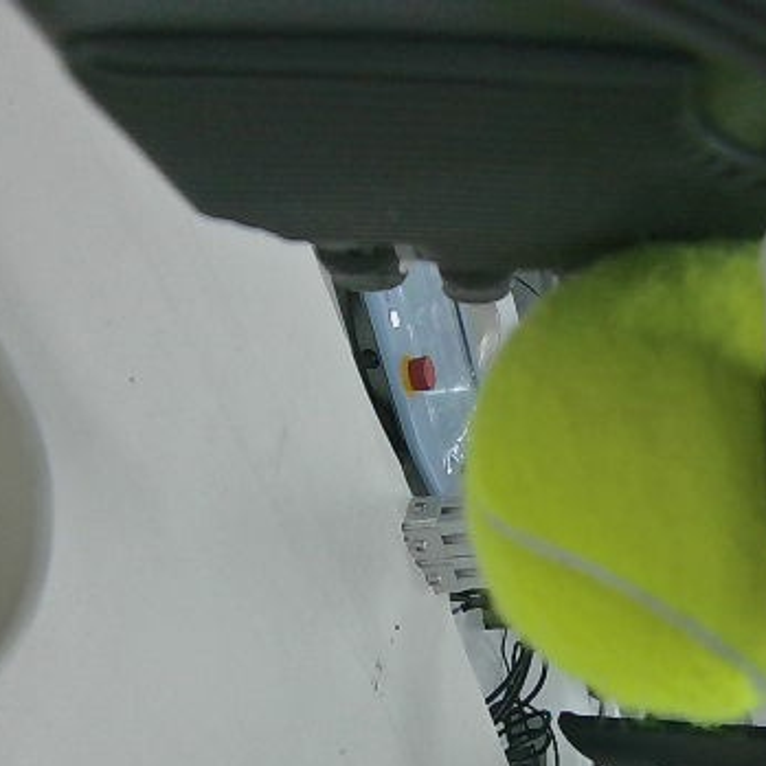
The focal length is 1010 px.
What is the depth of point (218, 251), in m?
0.486
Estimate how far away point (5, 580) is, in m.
0.220
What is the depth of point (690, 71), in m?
0.078
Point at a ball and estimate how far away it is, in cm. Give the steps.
Location: (631, 483)
Opposite edges: (609, 260), (637, 711)
Size in the image = sqrt((637 - 609)^2 + (711 - 260)^2) = 452 px
Physical size ≈ 5.1 cm
Distance = focal length * physical size / size in the image = 1010 * 5.1 / 452 = 11.4 cm
